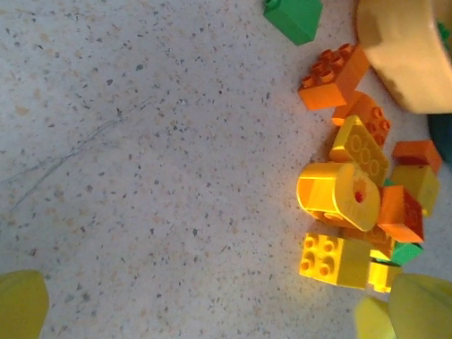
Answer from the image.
What's the approach-axis offset to the yellow block at column 356, row 145 from the fingertips? 18.0 centimetres
Tell me whether the yellow block at column 356, row 145 is left or right of the end effector. right
